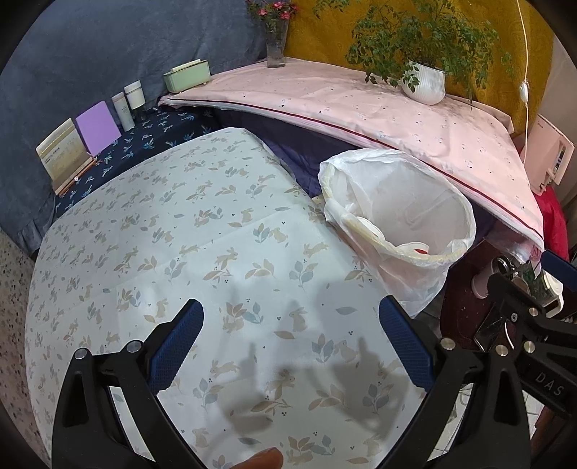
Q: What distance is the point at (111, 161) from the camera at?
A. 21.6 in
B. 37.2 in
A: A.
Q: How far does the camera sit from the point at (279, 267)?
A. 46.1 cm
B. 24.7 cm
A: B.
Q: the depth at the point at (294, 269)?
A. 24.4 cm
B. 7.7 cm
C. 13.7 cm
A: A.
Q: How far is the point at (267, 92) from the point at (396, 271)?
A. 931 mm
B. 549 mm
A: B.
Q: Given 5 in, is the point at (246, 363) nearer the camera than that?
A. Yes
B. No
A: B.
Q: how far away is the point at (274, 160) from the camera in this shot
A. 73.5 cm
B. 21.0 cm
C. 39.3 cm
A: C.
